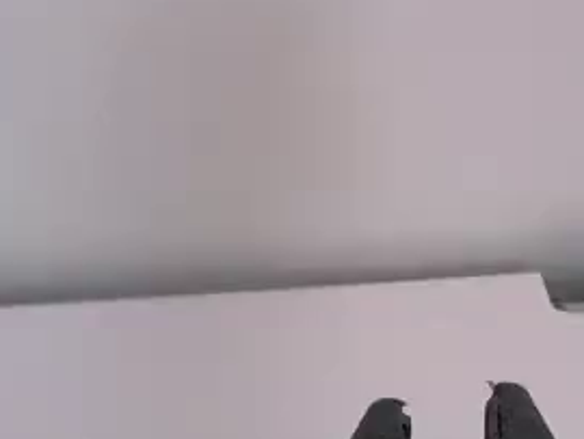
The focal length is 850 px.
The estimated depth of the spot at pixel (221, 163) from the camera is 45.3 centimetres.
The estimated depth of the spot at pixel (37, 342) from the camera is 47.2 centimetres.
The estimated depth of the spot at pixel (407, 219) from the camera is 49.4 centimetres.
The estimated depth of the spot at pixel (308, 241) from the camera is 49.9 centimetres.
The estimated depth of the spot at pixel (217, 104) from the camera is 42.5 centimetres.
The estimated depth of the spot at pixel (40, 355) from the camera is 46.7 centimetres.
